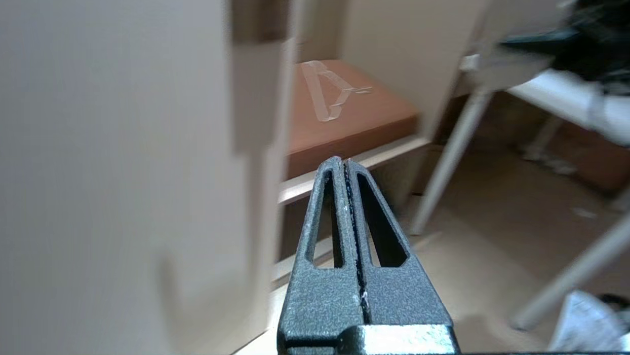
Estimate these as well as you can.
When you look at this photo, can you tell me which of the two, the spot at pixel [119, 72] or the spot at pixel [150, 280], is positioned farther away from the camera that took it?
The spot at pixel [150, 280]

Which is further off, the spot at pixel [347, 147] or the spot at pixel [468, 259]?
The spot at pixel [468, 259]

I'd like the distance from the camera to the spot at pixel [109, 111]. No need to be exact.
341 mm

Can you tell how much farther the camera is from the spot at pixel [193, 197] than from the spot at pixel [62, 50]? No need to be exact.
199 mm

